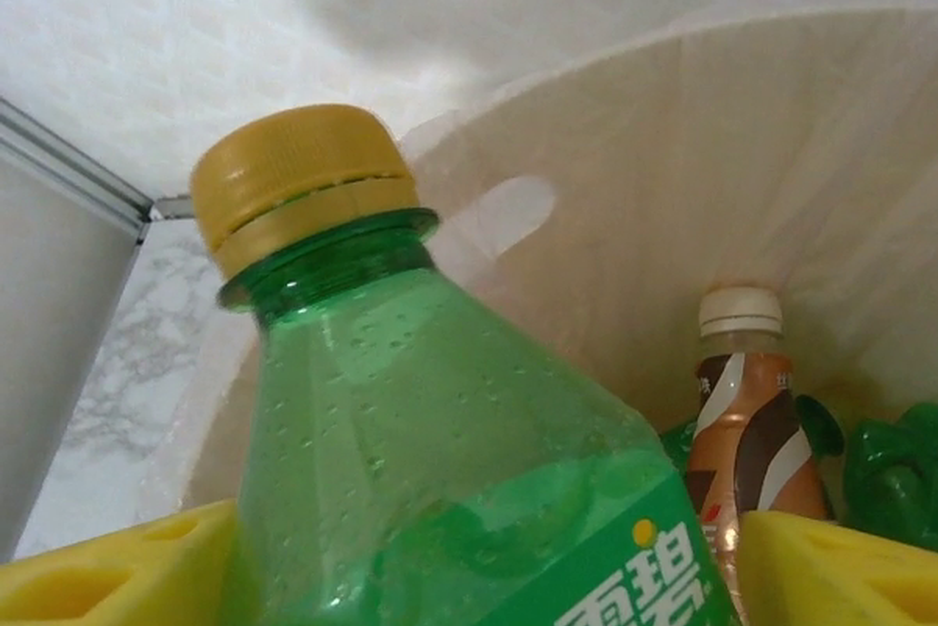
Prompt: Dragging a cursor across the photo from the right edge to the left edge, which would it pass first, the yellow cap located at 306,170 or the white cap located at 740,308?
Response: the white cap

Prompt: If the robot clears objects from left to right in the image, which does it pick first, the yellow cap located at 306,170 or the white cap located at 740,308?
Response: the yellow cap

